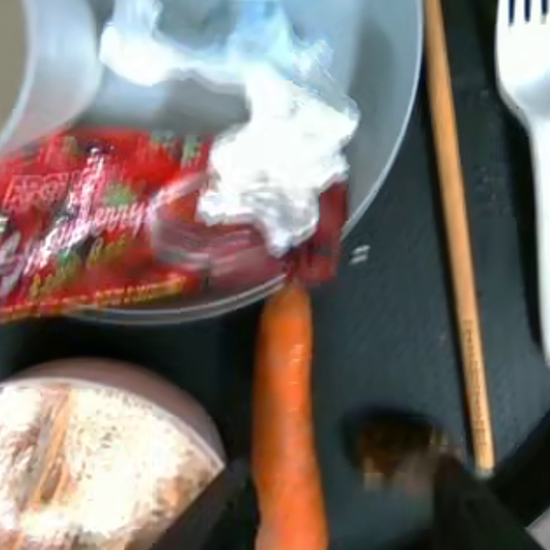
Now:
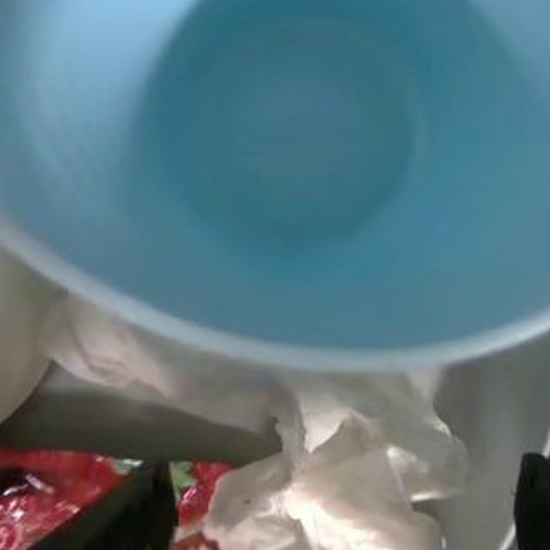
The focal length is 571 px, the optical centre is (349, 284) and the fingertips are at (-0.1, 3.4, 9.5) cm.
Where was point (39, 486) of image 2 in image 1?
[111, 148]
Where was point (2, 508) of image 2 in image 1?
[91, 161]
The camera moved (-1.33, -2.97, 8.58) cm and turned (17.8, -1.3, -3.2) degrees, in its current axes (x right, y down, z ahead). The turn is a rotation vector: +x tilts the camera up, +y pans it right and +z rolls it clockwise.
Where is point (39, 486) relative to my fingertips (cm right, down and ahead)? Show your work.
Same point in image 1: (111, 148)
Lens distortion: small
Without the rotation = (111, 148) rotated by (-17.8, 1.3, 3.2) degrees = (135, 316)
Shift in y = 316 - 486 = -170 px
Pixels from centre = 316 - 284 = 32 px
Depth = (focal length * move down - pixels from centre * move ahead) / shift = (571 * (-2.97) - 32 * 8.58) / (-170) = (-1695.87 - 274.56) / (-170) = -1970.43 / (-170) = 11.6 cm
Right of the camera = (x - centre x) * depth / focal length = (39 - 349) * 11.6 / 571 = -6.3 cm
Down from the camera = (y - centre y) * depth / focal length = (486 - 284) * 11.6 / 571 = 4.1 cm
From the fingertips = (right, down, depth) - fingertips = (-6.3, 4.1, 11.6) - (-0.1, 3.4, 9.5) = (-6.2, 0.7, 2.1) cm
Would closing now pinch that exact spot? no
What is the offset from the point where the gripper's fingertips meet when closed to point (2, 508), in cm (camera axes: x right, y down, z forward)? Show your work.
Same point in image 1: (91, 161)
Lens distortion: small
Without the rotation = (91, 161) rotated by (-17.8, 1.3, 3.2) degrees = (114, 327)
Shift in y = 327 - 508 = -181 px
Pixels from centre = 327 - 284 = 43 px
Depth = (focal length * move down - pixels from centre * move ahead) / shift = (571 * (-2.97) - 43 * 8.58) / (-181) = (-1695.87 - 368.94) / (-181) = -2064.81 / (-181) = 11.4 cm
Right of the camera = (x - centre x) * depth / focal length = (2 - 349) * 11.4 / 571 = -6.9 cm
Down from the camera = (y - centre y) * depth / focal length = (508 - 284) * 11.4 / 571 = 4.5 cm
From the fingertips = (right, down, depth) - fingertips = (-6.9, 4.5, 11.4) - (-0.1, 3.4, 9.5) = (-6.8, 1.1, 1.9) cm
Would closing now pinch that exact spot? no
